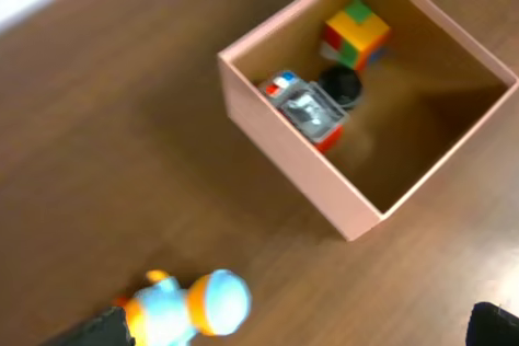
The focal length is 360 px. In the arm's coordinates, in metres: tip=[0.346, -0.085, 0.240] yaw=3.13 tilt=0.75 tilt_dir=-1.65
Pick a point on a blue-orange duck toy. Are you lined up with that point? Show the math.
Blue-orange duck toy: pixel (173, 312)
Going straight down, the gripper lands at: (281, 310)
Error right in the image ~ -0.090 m
Error up in the image ~ -0.002 m
Image right, in the arm's axes = (cos(yaw), sin(yaw)) = (cos(3.13), sin(3.13)) = (-1.000, 0.012)
Image up, in the arm's axes = (-sin(yaw), cos(yaw)) = (-0.012, -1.000)
Move = error right * image right + error up * image up = -0.090 * (-1.000, 0.012) + (-0.002) * (-0.012, -1.000) = (0.090, 0.001) m
Goal = tip + move = (0.346, -0.085) + (0.090, 0.001) = (0.436, -0.084) m
Length of the move = sqrt(0.090**2 + 0.001**2) = 0.090 m
Lined up (within 0.02 m)? 0.090 >= 0.02, so no
